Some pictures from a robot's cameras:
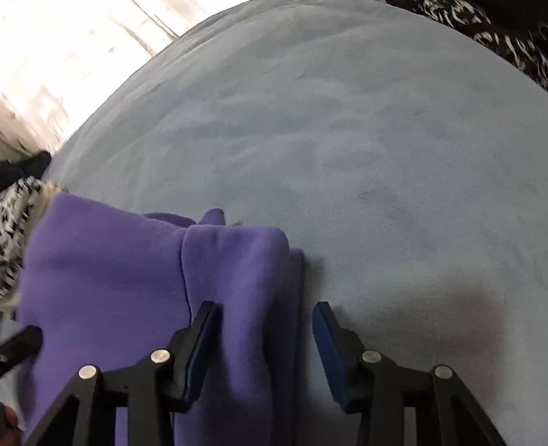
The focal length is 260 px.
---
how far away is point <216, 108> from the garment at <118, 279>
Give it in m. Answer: 0.258 m.
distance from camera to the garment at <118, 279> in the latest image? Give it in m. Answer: 0.131 m.
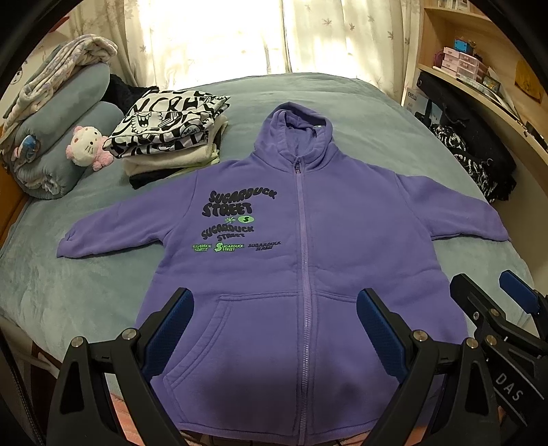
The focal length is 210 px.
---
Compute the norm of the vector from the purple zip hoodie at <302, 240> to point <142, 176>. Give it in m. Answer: 0.456 m.
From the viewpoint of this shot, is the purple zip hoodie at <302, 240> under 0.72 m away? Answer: Yes.
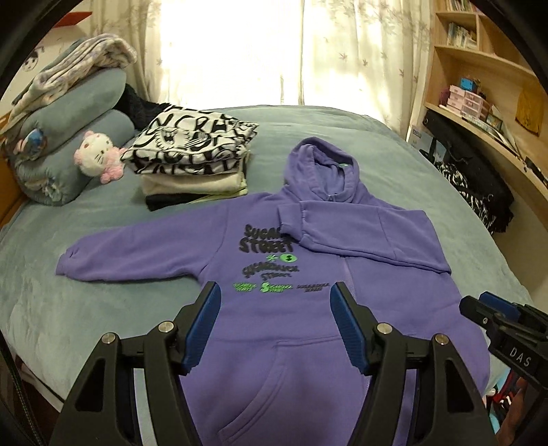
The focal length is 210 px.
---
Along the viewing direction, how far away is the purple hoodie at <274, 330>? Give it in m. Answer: 0.257 m.
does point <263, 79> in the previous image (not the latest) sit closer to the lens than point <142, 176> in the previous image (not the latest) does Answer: No.
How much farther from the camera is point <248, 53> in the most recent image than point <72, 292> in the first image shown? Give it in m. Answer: 0.823 m.
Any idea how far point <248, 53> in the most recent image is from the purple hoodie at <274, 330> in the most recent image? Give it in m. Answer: 1.416 m.
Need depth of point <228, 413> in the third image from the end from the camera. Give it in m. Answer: 0.087 m.
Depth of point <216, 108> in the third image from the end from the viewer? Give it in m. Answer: 0.309 m.
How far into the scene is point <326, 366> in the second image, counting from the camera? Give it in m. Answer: 0.204 m.
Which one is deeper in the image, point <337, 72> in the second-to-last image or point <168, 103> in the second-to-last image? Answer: Point <337, 72> in the second-to-last image.
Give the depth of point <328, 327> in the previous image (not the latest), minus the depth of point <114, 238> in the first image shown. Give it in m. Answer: 0.098 m.
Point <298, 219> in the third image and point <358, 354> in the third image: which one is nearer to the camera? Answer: Point <358, 354> in the third image.
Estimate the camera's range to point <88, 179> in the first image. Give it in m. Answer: 0.425 m.
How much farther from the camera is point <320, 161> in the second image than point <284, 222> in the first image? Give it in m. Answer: 0.289 m.
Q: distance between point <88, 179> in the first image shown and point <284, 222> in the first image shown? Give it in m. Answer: 0.475 m.
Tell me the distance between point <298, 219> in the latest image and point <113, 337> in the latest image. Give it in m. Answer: 0.377 m.
